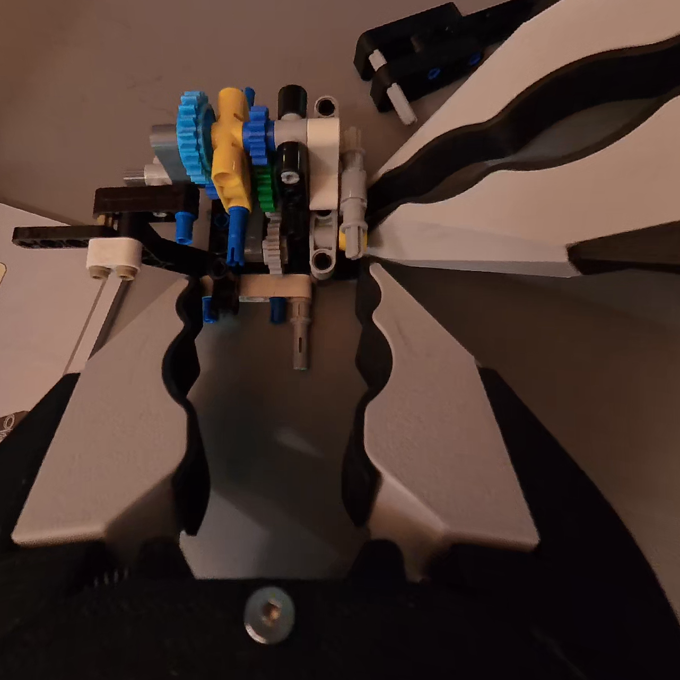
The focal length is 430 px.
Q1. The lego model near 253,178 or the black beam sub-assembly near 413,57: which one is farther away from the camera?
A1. The black beam sub-assembly.

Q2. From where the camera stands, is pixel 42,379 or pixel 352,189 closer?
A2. Pixel 352,189.

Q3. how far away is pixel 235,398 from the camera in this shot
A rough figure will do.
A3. 0.14 meters.

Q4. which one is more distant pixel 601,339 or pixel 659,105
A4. Pixel 601,339.

